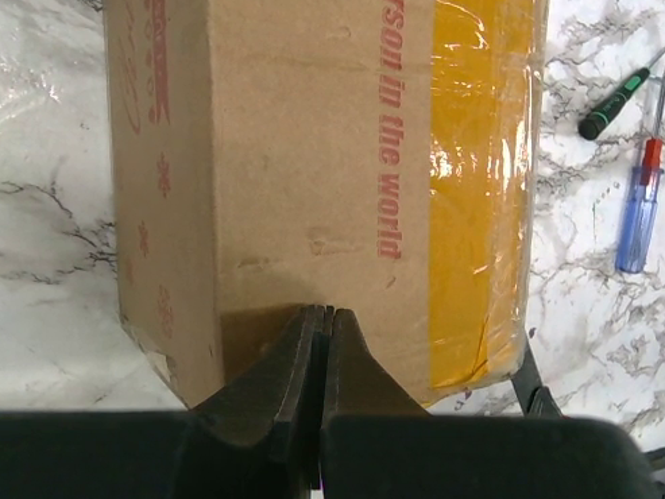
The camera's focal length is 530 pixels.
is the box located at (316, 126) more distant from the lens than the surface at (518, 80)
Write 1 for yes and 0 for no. 0
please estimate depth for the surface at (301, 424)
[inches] 3.0 inches or so.
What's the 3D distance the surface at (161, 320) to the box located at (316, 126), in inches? About 3.5 inches apart.
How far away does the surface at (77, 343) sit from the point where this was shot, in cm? Depth: 25.1 centimetres.
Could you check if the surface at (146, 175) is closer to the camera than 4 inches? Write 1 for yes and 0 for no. 0
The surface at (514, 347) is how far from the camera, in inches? Approximately 7.3 inches.
